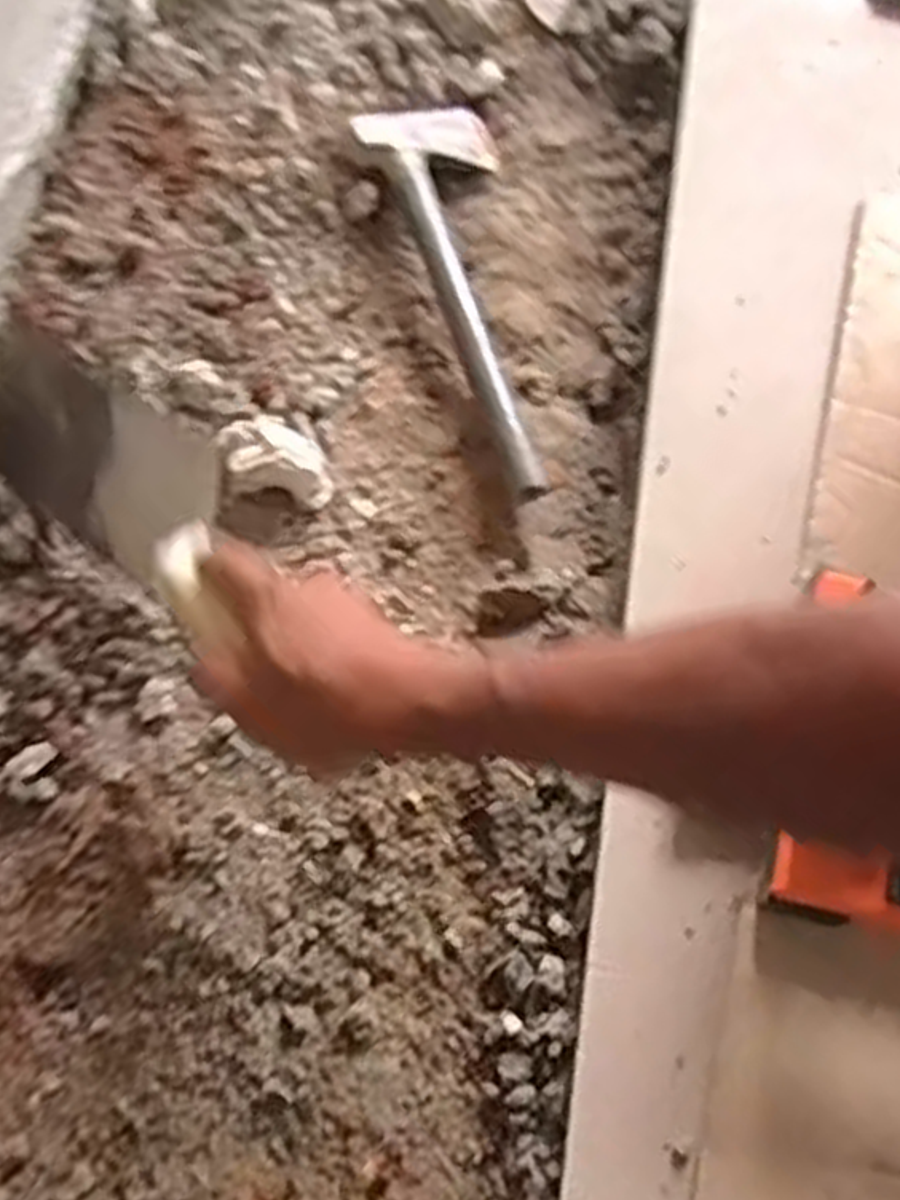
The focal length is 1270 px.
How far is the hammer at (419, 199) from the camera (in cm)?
74.4
